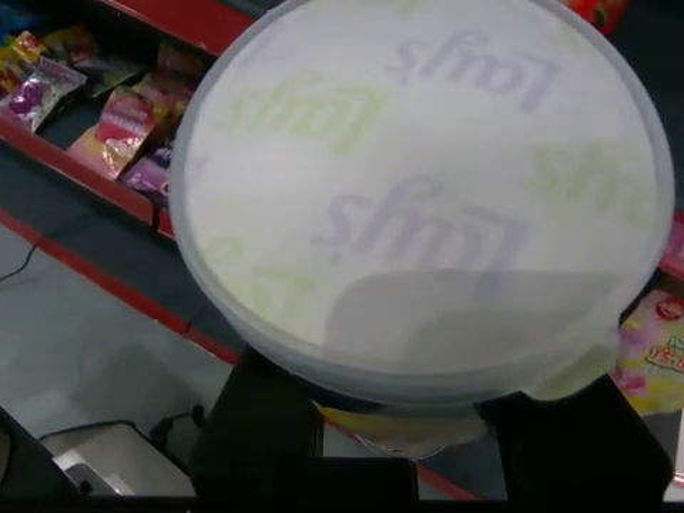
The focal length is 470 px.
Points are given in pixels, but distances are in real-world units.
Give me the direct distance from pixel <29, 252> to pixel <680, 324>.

140.1 centimeters

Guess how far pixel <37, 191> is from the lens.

124.3 centimeters

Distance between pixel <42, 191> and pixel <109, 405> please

58.4 centimeters

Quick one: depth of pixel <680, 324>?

55.8 centimeters

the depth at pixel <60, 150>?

83.8 centimeters

